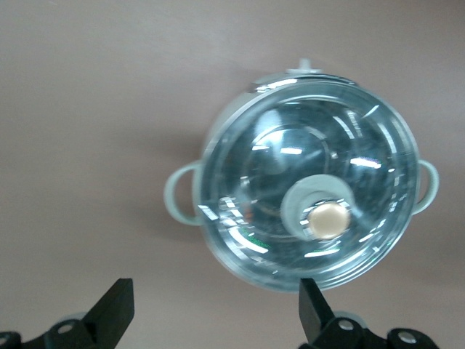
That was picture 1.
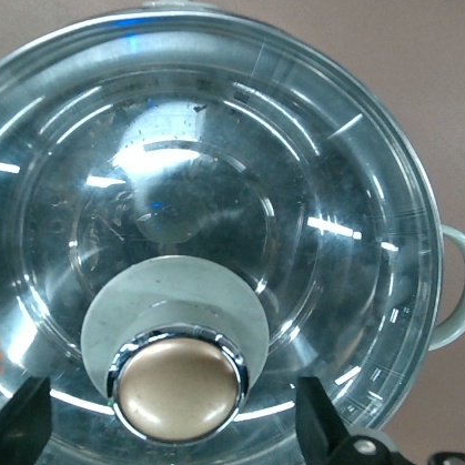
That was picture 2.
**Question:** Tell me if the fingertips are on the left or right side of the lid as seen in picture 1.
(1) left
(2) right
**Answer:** 1

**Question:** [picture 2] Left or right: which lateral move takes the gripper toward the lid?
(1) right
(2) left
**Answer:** 2

